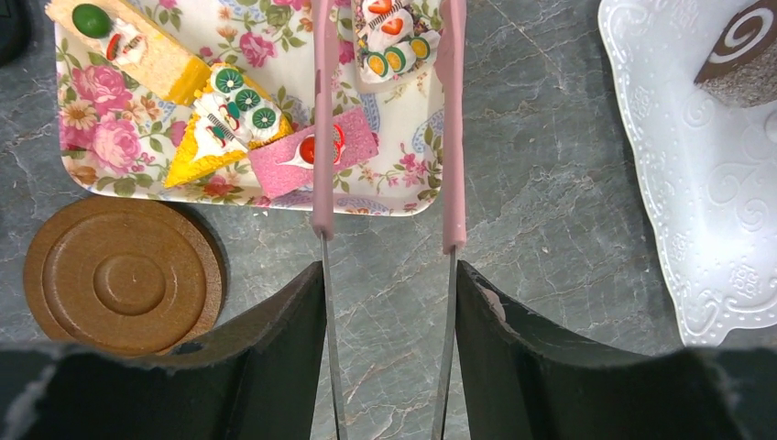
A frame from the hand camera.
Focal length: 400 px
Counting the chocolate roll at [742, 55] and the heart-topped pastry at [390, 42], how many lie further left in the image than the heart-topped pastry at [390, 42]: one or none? none
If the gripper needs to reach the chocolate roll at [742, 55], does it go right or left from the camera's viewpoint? right
